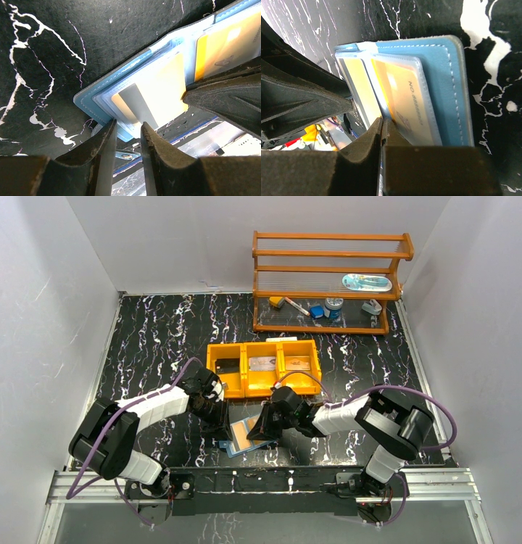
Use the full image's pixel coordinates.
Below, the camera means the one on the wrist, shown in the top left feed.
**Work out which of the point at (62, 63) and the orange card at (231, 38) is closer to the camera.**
The point at (62, 63)

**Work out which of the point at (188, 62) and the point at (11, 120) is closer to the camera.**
The point at (11, 120)

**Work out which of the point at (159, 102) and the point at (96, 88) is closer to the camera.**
The point at (96, 88)

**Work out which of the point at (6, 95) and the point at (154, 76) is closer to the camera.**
The point at (6, 95)

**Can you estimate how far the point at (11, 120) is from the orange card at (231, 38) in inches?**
6 inches

